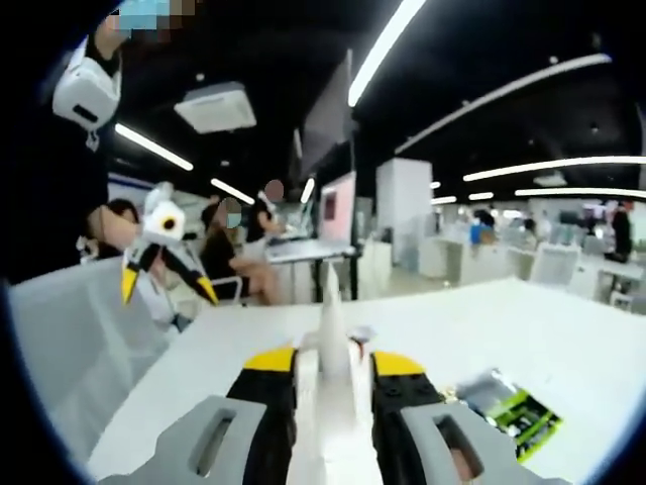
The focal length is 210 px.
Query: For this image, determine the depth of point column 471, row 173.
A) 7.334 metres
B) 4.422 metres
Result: B)
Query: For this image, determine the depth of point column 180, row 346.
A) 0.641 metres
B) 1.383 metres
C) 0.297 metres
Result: C)
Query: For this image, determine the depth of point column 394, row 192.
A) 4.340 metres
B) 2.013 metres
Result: A)
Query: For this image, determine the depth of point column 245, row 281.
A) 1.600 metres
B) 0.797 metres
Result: A)
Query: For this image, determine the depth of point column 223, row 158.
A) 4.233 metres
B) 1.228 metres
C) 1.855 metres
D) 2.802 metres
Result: A)
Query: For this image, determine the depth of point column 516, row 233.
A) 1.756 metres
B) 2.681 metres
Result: B)
